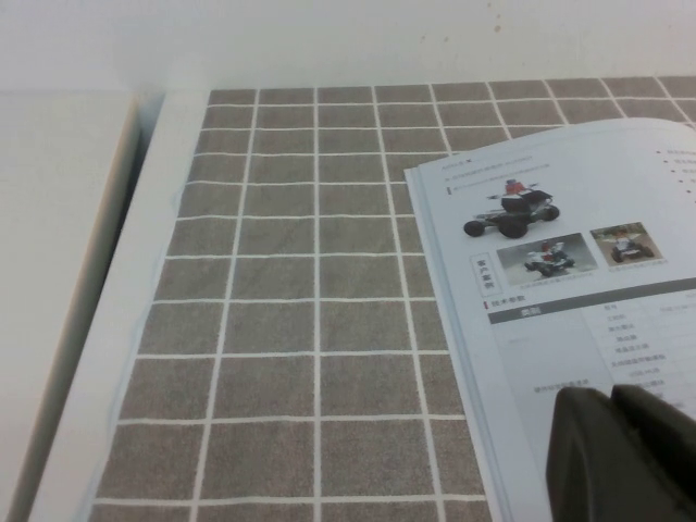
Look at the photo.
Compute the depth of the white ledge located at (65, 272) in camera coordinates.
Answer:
~39.5 centimetres
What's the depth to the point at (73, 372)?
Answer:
~35.0 centimetres
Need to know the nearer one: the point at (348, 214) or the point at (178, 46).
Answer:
The point at (348, 214)
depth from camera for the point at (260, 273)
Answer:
~39.0 centimetres
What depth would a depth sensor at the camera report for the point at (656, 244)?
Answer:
~36.6 centimetres
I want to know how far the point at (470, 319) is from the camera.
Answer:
~35.3 centimetres
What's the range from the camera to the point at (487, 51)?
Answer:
~59.1 centimetres
